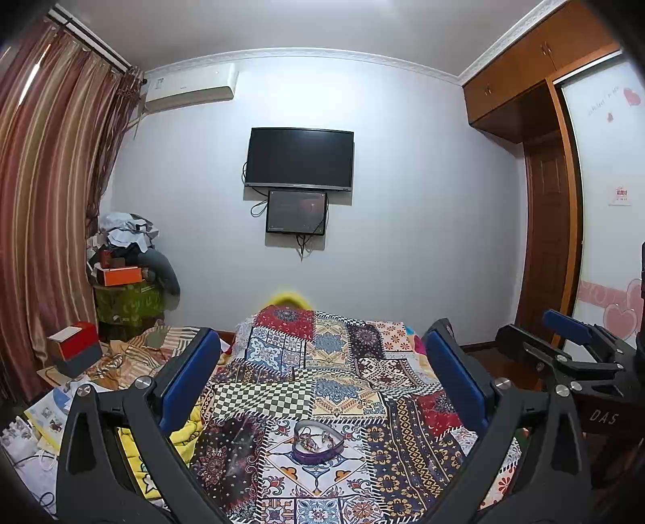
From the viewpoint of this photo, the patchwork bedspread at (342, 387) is fifty-seven centimetres away.
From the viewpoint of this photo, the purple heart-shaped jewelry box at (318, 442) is thirty-seven centimetres away.
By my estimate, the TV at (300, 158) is one hundred fifty-six centimetres from the camera.
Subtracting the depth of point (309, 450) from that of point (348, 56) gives one hundred nineteen centimetres.
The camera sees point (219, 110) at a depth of one hundred fifty-four centimetres.
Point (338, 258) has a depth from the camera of one hundred seventy-one centimetres.
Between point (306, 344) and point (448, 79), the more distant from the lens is point (448, 79).
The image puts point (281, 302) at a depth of one hundred seventy-three centimetres.
